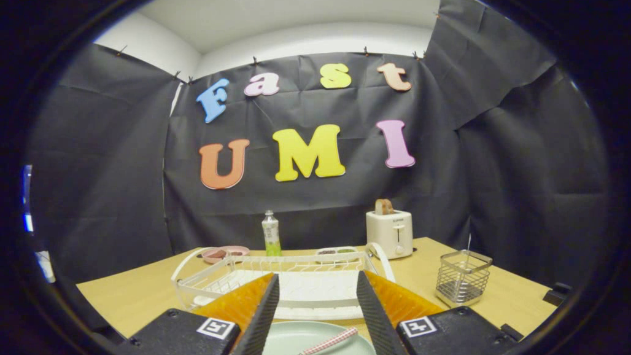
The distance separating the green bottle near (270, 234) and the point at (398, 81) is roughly 122.3 centimeters.
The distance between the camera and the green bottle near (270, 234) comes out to 67.2 centimeters.
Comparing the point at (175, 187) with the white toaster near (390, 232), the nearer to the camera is the white toaster near (390, 232).
